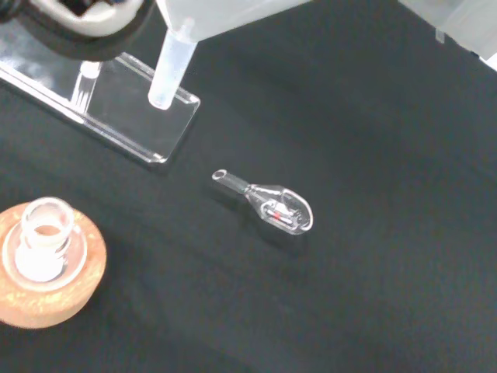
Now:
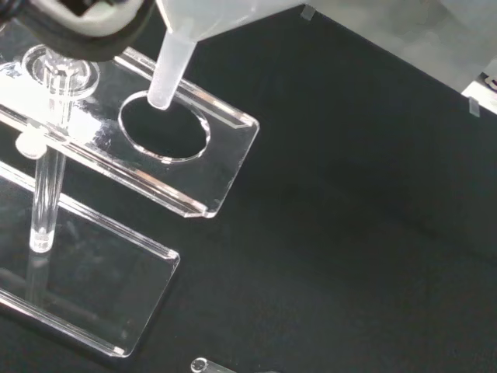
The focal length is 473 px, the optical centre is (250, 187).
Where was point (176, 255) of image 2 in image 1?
[196, 100]
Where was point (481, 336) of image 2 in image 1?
[438, 197]
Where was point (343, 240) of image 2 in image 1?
[330, 113]
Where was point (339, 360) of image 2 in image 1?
[327, 194]
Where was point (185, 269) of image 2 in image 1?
[204, 112]
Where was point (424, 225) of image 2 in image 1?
[396, 113]
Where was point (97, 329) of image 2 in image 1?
[138, 140]
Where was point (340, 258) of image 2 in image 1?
[328, 125]
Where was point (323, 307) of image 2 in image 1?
[314, 156]
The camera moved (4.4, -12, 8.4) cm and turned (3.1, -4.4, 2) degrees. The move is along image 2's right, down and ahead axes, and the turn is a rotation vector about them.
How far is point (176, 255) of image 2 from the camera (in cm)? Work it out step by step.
Match in image 1: (196, 100)
Lens distortion: small
Corrected for the turn = (196, 100) rotated by (-3.1, 4.4, -2) degrees = (230, 128)
Parallax in y = 128 − 255 = -127 px
Pixels from centre = 128 − 187 = -59 px
Depth = (focal length × move down − pixels from centre × move ahead) / parallax = (473 × (-12) − (-59) × 8.4) / (-127) = (-5676 − (-495.6)) / (-127) = -5180.4 / (-127) = 40.8 cm
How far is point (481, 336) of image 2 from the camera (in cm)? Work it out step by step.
Match in image 1: (438, 197)
Lens distortion: small
Corrected for the turn = (438, 197) rotated by (-3.1, 4.4, -2) degrees = (483, 216)
Parallax in y = 216 − 336 = -120 px
Pixels from centre = 216 − 187 = 29 px
Depth = (focal length × move down − pixels from centre × move ahead) / parallax = (473 × (-12) − 29 × 8.4) / (-120) = (-5676 − 243.6) / (-120) = -5919.6 / (-120) = 49.3 cm
